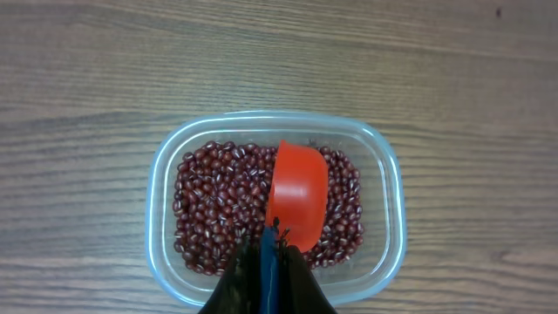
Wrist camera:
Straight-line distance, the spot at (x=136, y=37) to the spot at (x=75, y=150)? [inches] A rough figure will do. 4 in
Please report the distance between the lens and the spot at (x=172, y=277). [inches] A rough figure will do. 6 in
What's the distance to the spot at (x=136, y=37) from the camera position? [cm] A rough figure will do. 26 cm
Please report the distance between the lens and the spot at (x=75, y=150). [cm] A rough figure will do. 23 cm
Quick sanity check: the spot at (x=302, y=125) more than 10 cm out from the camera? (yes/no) yes
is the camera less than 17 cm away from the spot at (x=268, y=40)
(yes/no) no
